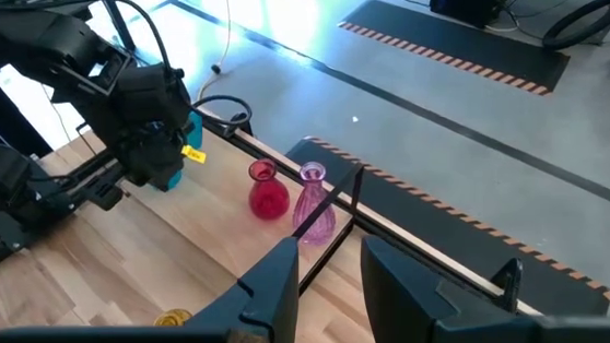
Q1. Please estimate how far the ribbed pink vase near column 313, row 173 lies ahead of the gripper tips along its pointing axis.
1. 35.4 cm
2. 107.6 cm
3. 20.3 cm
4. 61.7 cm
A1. 1. 35.4 cm

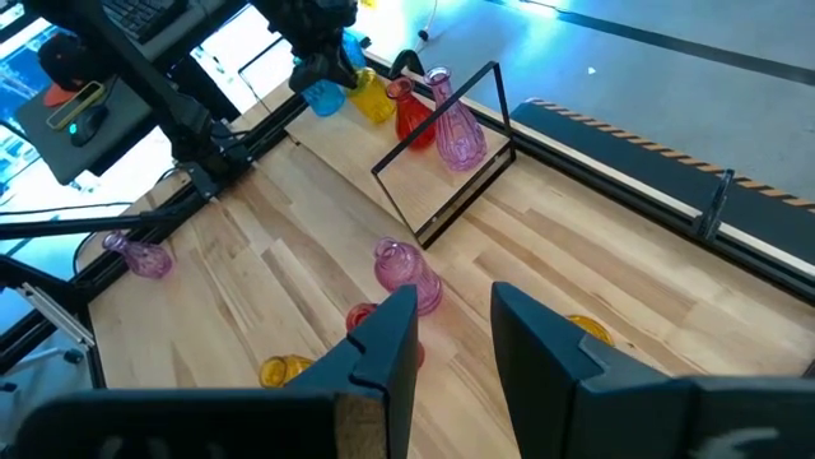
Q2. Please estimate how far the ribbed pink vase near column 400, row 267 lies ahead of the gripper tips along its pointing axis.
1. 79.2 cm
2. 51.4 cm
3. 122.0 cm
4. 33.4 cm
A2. 4. 33.4 cm

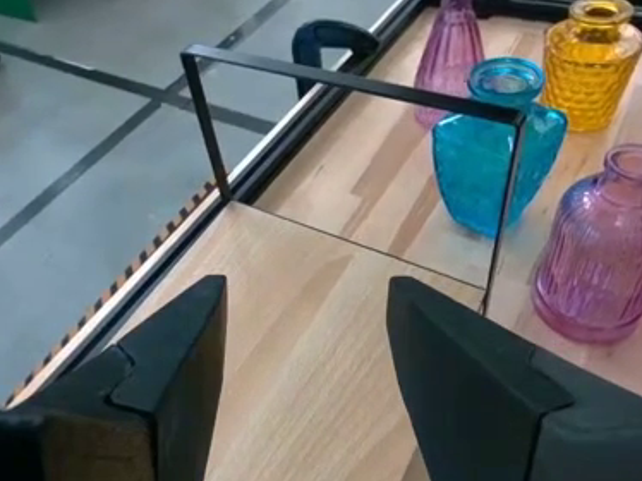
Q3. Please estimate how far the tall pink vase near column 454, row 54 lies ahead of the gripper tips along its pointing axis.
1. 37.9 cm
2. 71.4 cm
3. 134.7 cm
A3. 1. 37.9 cm

